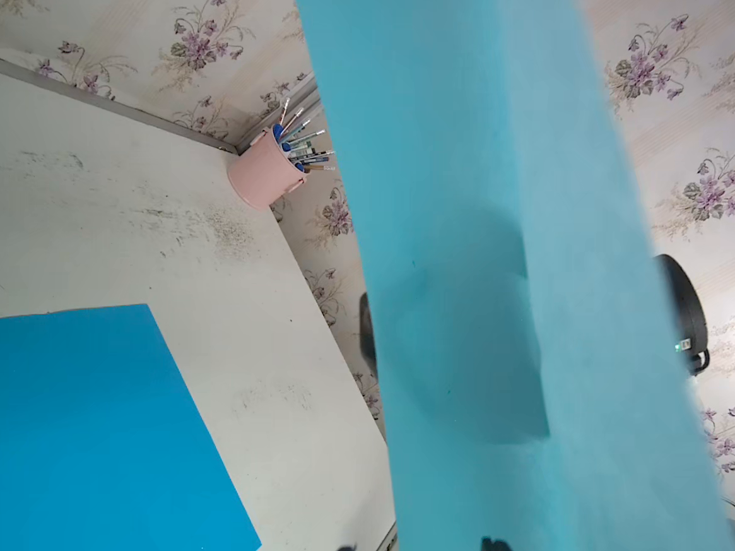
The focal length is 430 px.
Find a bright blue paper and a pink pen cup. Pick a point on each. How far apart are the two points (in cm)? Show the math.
Bright blue paper: pixel (111, 523), depth ≈ 37.6 cm
Pink pen cup: pixel (262, 176), depth ≈ 75.8 cm
Offset across the image ≈ 41.0 cm
Depth offset = 75.8 - 37.6 = 38.2 cm
Total distance = √(offset across the image² + depth offset²) = √(41.0² + 38.2²) = 56.0 cm
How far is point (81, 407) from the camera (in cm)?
39.6
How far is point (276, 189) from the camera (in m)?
0.781
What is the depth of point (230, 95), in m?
0.753
